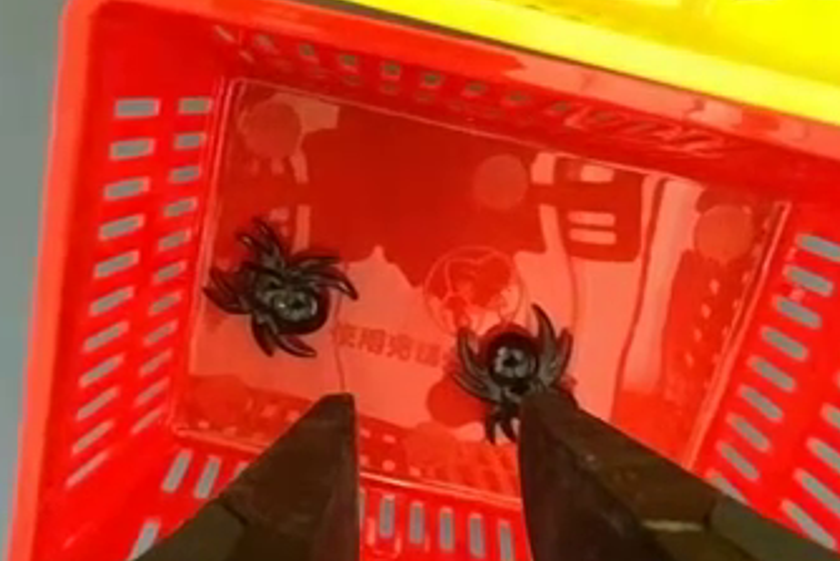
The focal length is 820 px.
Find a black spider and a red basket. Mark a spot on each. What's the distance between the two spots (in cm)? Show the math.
Black spider: pixel (519, 361), depth ≈ 18.6 cm
Red basket: pixel (793, 270), depth ≈ 17.1 cm
Gap in the image plane ≈ 5.9 cm
Depth gap = 18.6 - 17.1 = 1.5 cm
Distance = √(gap in the image plane² + depth gap²) = √(5.9² + 1.5²) = 6.1 cm
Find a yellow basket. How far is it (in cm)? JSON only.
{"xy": [780, 1], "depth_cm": 14.5}
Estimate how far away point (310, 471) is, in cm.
8.1
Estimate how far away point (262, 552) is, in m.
0.065
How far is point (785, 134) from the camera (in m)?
0.118
